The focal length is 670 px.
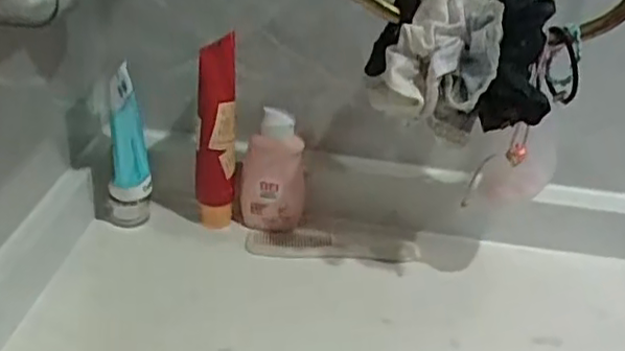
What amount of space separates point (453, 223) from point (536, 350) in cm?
14.5

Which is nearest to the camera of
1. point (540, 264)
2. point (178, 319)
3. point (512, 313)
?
point (178, 319)

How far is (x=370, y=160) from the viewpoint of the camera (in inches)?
24.56

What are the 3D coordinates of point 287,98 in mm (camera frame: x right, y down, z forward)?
(-22, -70, 612)

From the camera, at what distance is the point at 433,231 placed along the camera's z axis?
0.61 meters

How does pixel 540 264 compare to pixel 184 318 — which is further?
pixel 540 264

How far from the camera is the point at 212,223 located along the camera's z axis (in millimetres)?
602

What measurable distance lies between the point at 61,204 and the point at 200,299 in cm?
14.0

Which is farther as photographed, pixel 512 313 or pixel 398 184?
pixel 398 184

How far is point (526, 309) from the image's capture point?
545mm

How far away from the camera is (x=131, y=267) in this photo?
1.742 ft

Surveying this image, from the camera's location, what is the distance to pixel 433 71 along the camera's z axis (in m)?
0.44

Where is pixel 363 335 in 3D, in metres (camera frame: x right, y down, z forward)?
(0.038, 0.120, 0.502)

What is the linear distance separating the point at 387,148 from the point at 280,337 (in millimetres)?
218

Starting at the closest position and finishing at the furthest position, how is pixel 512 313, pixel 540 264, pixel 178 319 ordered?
1. pixel 178 319
2. pixel 512 313
3. pixel 540 264

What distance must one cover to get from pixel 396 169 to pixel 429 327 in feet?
0.52

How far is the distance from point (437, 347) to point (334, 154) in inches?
8.02

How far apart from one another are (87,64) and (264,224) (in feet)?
0.70

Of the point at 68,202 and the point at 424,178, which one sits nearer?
the point at 68,202

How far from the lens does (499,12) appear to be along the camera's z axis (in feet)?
1.43

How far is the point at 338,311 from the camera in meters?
0.52

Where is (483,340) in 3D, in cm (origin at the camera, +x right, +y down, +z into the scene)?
(13.1, 12.6, 51.6)

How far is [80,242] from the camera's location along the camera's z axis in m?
0.55
